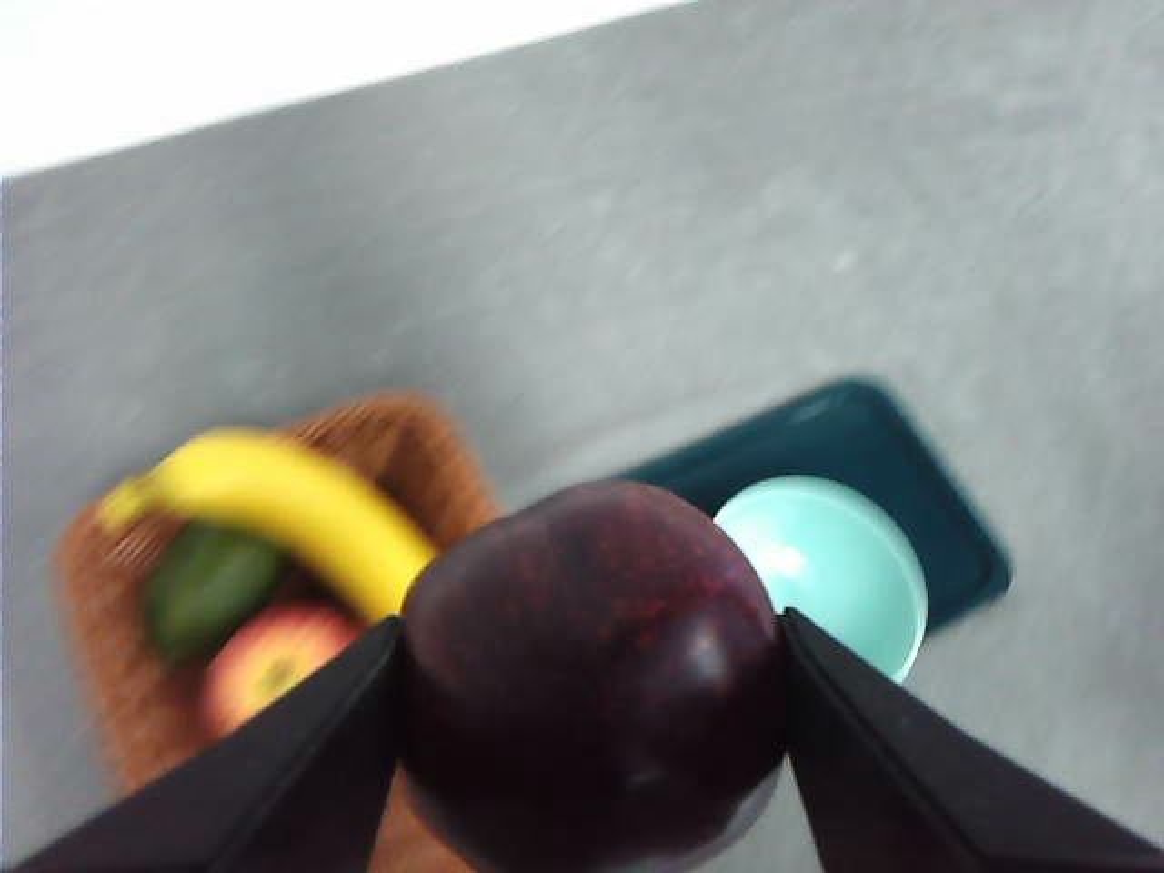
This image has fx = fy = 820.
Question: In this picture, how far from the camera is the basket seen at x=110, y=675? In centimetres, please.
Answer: 37.3

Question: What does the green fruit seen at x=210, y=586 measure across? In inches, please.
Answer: 2.6

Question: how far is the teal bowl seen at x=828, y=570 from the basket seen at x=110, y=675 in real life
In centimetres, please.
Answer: 36.8

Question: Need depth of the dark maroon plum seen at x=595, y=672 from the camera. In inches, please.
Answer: 3.7

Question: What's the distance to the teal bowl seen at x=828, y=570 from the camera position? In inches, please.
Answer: 18.7

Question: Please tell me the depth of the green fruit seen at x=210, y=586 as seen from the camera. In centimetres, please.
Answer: 38.7

